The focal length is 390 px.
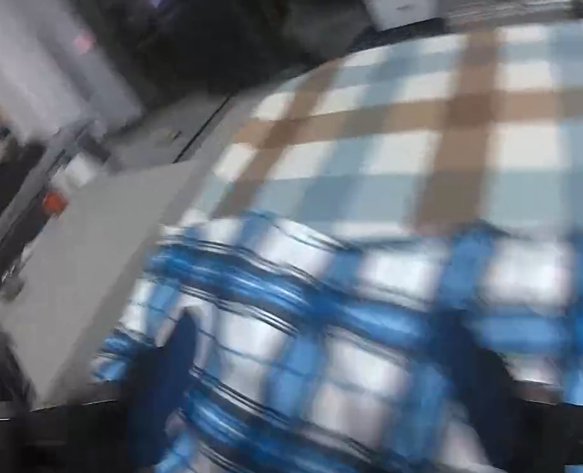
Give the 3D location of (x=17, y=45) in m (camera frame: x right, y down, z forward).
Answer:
(-2.185, -1.408, 2.227)

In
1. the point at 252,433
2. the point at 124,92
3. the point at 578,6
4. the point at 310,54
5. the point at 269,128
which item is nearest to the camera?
the point at 252,433

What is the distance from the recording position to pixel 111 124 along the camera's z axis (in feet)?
9.396

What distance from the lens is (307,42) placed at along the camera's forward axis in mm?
1657

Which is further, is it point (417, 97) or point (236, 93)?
point (236, 93)

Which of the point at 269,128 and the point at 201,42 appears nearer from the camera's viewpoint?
the point at 269,128

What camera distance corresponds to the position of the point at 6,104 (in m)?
2.305

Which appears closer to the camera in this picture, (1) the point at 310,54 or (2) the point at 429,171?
(2) the point at 429,171

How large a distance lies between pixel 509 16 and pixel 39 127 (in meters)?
3.121

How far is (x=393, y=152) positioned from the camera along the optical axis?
1.168 ft

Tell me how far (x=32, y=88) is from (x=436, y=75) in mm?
3133

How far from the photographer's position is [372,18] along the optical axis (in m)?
1.518

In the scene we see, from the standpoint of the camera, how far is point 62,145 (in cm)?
159.6

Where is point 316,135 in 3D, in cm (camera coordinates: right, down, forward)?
(2.9, -11.8, 44.6)

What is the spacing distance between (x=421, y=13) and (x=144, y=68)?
1.821m

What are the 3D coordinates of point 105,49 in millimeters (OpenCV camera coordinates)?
(-1314, -1250, 2263)

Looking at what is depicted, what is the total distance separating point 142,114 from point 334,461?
290.9cm

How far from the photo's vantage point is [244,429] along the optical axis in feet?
0.751

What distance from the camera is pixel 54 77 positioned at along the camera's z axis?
2522 mm

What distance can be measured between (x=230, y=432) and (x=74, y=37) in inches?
117.23

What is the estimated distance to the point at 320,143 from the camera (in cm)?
42.9

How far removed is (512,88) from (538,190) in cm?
15.4

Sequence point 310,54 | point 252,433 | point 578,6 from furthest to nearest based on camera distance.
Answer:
point 310,54 → point 578,6 → point 252,433
